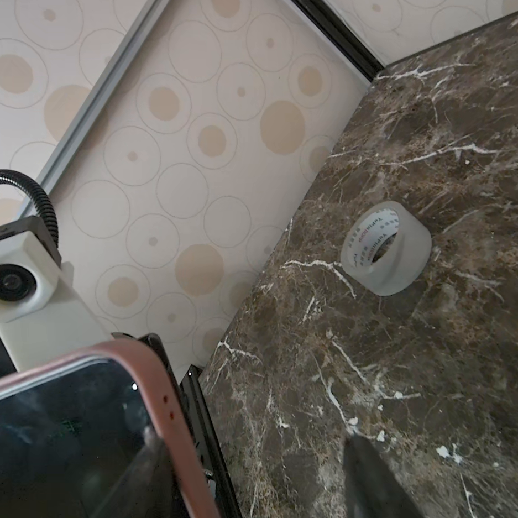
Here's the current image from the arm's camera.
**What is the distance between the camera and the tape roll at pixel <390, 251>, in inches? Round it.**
Approx. 16 in

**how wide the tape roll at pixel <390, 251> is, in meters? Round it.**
Approx. 0.10 m

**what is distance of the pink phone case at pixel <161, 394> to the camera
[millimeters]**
Approx. 103 mm

